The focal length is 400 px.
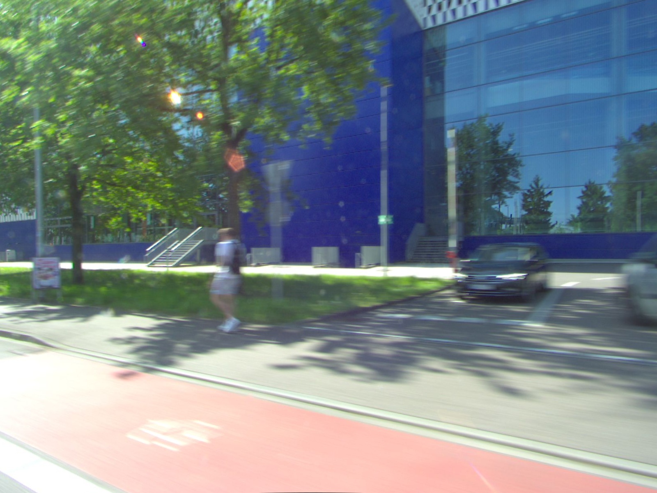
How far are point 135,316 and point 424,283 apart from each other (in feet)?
31.4

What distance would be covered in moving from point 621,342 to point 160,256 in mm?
29752

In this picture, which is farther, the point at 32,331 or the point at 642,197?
the point at 642,197

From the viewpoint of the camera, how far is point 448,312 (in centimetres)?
936

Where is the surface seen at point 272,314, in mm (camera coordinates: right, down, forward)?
(-1156, 1323, 8148)

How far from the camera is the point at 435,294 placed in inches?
499

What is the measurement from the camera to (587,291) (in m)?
12.7

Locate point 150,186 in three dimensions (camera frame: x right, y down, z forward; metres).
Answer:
(-8.79, -2.85, 19.62)

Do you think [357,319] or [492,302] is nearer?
[357,319]

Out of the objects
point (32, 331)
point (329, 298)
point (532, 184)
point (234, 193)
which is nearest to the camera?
point (32, 331)

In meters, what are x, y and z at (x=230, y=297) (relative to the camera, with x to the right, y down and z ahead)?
(-1.77, 0.89, 7.22)

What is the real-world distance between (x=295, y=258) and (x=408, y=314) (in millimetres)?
19970

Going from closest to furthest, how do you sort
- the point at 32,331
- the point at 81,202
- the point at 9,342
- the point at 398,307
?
the point at 9,342, the point at 32,331, the point at 398,307, the point at 81,202

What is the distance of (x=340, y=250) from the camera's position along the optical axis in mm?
26900

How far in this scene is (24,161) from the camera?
57.2 feet

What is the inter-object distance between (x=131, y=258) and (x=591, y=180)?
123 ft

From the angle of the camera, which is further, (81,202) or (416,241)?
(416,241)

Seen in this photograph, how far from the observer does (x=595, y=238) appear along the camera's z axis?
85.7 feet

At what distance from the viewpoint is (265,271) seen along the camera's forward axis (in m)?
22.6

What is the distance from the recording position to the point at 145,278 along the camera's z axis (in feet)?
65.8

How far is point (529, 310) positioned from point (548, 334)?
2.66 meters

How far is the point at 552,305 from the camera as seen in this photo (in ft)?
32.5

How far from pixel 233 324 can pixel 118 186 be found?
1627 cm
